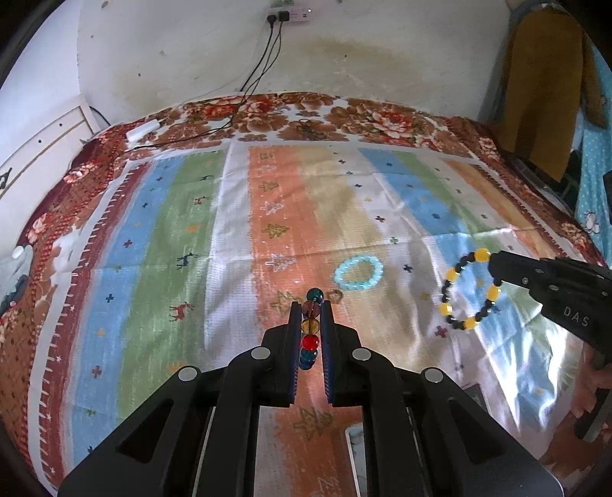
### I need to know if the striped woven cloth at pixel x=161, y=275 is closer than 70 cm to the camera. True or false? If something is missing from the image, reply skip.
true

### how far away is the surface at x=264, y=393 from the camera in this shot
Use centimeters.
6.4

